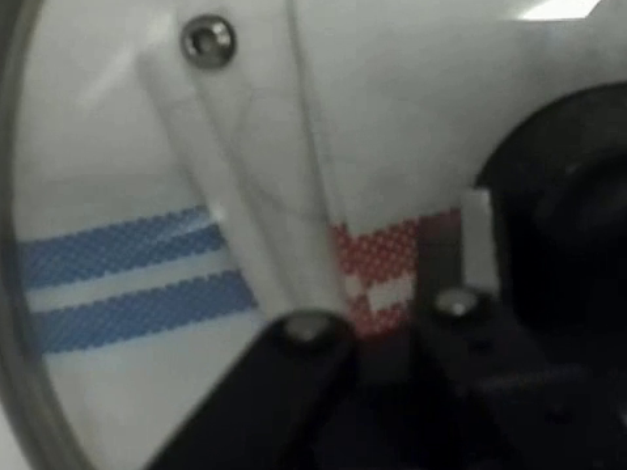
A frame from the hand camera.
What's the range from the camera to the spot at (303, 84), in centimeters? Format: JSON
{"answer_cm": 18.8}
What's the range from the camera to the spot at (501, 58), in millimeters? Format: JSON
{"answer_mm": 179}
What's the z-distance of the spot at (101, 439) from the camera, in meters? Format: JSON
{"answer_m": 0.234}
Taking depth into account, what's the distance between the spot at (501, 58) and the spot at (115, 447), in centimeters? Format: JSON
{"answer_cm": 12.7}
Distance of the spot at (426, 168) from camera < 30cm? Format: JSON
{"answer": true}
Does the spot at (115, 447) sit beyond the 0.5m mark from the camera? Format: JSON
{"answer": false}
